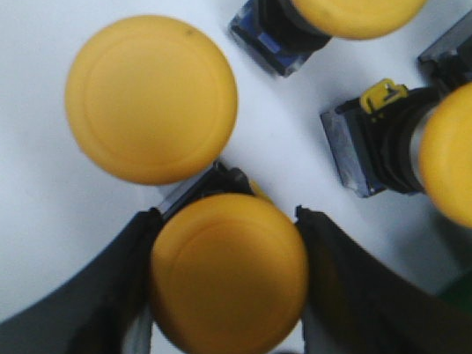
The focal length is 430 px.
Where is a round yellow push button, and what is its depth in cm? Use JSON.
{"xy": [463, 151], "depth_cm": 10.5}
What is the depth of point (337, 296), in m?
0.09
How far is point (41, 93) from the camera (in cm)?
16.3
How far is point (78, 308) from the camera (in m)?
0.07
